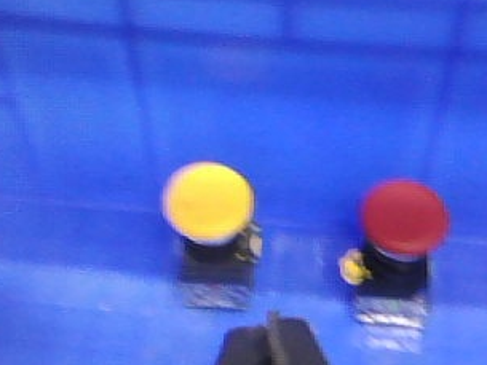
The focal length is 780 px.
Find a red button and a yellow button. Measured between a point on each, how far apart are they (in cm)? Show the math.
Red button: pixel (406, 217), depth ≈ 32.8 cm
Yellow button: pixel (206, 198), depth ≈ 33.1 cm
Difference across the image ≈ 8.4 cm
Depth difference = 33.1 − 32.8 = 0.3 cm
Total distance = √(difference across the image² + depth difference²) = √(8.4² + 0.3²) = 8.4 cm
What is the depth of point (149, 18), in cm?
31.9
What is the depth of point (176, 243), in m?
0.406
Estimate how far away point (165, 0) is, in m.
0.312
